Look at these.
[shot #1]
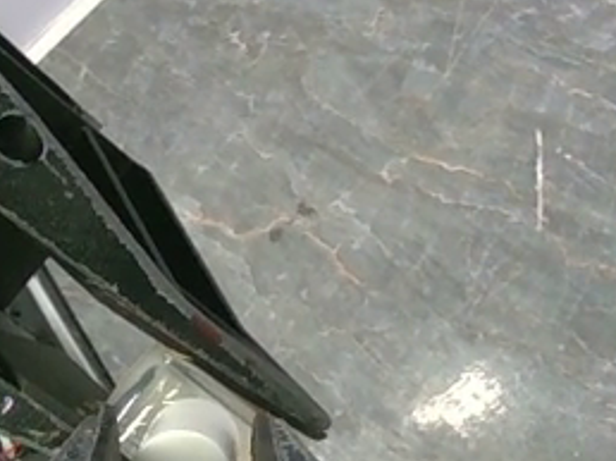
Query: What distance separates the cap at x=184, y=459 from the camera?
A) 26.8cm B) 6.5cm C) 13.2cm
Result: C
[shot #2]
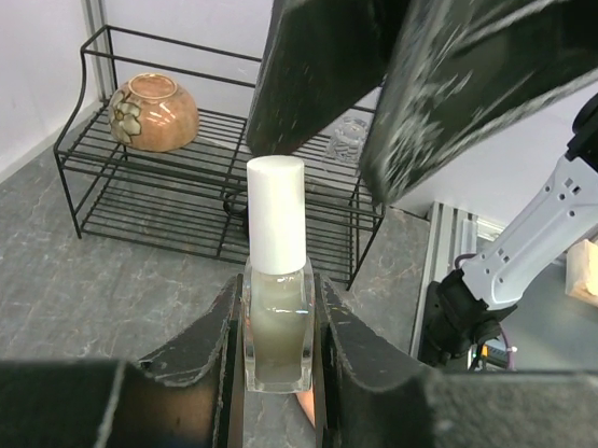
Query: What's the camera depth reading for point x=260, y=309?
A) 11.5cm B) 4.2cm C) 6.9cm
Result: A
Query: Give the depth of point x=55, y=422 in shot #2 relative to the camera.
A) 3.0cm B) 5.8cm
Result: A
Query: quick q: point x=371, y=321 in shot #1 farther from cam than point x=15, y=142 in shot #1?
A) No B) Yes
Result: B
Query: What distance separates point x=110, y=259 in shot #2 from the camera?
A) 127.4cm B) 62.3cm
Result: B
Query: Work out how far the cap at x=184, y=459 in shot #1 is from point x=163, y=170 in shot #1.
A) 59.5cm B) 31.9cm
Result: A
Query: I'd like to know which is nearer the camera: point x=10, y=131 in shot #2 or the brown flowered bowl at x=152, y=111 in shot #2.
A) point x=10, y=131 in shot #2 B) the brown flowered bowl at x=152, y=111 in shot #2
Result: B
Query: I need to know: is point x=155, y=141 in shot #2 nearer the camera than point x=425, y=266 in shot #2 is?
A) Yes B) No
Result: A
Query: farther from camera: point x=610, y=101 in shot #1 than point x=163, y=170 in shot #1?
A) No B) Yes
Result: A
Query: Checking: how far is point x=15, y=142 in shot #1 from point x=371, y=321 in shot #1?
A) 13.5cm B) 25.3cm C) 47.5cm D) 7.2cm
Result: C
